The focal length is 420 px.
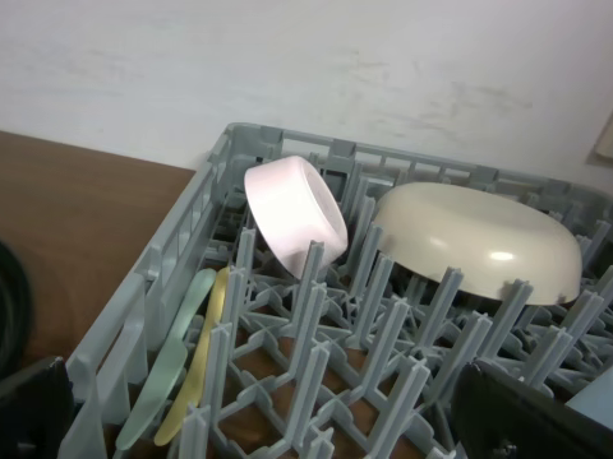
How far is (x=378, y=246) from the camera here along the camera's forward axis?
39.6 cm

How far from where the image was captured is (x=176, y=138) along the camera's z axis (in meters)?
0.610

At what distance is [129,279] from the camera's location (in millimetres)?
220

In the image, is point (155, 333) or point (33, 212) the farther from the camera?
point (33, 212)

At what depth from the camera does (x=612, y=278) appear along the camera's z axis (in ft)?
1.282

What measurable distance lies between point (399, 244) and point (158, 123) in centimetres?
41.3

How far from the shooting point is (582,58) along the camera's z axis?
531mm

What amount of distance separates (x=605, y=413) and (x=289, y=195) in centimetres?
24.4

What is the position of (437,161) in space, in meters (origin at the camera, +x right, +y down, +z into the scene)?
(0.169, -0.090, 0.562)

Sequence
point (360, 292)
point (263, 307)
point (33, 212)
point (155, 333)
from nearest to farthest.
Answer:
point (155, 333) → point (263, 307) → point (360, 292) → point (33, 212)

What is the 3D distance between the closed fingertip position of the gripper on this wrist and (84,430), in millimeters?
131

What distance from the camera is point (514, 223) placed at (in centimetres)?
38.0

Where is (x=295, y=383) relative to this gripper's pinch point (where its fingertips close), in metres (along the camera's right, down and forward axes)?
(0.002, 0.077, 0.206)

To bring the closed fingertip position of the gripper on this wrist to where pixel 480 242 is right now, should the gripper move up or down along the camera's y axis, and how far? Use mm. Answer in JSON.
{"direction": "up", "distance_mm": 24}

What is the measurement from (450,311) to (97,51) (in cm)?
56.1

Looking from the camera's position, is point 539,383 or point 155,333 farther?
point 539,383

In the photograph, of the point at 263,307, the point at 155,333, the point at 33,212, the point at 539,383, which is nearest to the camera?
the point at 155,333

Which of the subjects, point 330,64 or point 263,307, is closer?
point 263,307

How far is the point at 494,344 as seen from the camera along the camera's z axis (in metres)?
0.352

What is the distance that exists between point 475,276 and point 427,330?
59 millimetres

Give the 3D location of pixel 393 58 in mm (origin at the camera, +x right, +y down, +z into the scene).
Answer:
(111, -220, 543)

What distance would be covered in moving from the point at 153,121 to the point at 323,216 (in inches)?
14.69

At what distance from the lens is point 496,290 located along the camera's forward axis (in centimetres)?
34.3

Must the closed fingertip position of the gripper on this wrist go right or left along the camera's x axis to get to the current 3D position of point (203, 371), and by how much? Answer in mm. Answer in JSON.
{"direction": "left", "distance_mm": 58}

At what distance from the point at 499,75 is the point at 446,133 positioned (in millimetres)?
91

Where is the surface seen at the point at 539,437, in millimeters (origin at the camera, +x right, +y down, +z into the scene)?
(38, 35, 73)

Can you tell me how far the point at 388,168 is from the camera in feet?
1.859
